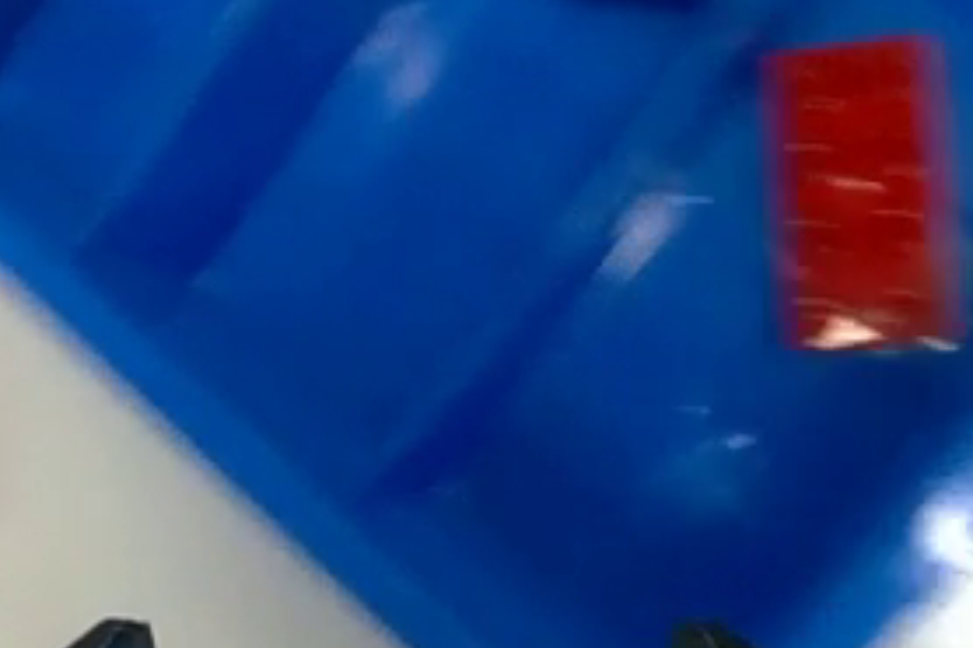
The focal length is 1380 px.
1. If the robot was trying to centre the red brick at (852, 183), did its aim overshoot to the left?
Yes.
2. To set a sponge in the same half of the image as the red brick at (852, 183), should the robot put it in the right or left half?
Right.
